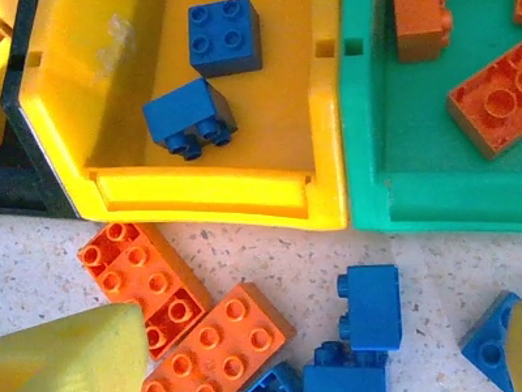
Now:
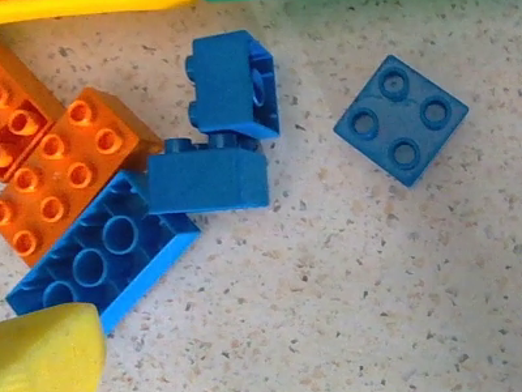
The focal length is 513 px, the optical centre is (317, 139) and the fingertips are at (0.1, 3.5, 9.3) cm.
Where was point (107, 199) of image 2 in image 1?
out of view
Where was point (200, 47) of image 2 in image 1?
[354, 273]
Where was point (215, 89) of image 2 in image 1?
[368, 313]
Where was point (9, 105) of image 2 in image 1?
[167, 292]
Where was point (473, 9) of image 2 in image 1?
out of view
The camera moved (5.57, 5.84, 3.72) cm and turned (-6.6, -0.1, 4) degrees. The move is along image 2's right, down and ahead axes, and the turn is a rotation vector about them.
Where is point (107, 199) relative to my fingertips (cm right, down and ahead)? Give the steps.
Match in image 1: out of view, so can't triangulate
Depth ≈ 18.2 cm
Right of the camera = (x - centre x) · depth / focal length = (107 - 317) · 18.2 / 513 = -7.5 cm
Down from the camera = (y - centre y) · depth / focal length = (199 - 139) · 18.2 / 513 = 2.1 cm
Offset = (right, down, depth) - fingertips = (-7.5, 2.1, 18.2) - (0.1, 3.5, 9.3) = (-7.6, -1.4, 8.9) cm
Would the fingertips close on that exact spot? no
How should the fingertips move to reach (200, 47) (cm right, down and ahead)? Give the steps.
Match in image 1: (354, 273)
Lens distortion: small
Without the rotation = (354, 273) rotated by (6.6, 0.1, -4) degrees = (361, 209)
Disparity in y = 209 - 47 = 162 px
Pixels from centre = 209 - 139 = 70 px
Depth = (focal length · move down - pixels from centre · move ahead) / disparity = (513 · 5.84 - 70 · 3.72) / 162 = (2995.92 - 260.4) / 162 = 2735.52 / 162 = 16.9 cm
Right of the camera = (x - centre x) · depth / focal length = (200 - 317) · 16.9 / 513 = -3.9 cm
Down from the camera = (y - centre y) · depth / focal length = (47 - 139) · 16.9 / 513 = -3.0 cm
Offset = (right, down, depth) - fingertips = (-3.9, -3.0, 16.9) - (0.1, 3.5, 9.3) = (-4.0, -6.5, 7.6) cm
Would the fingertips close on that exact spot? no
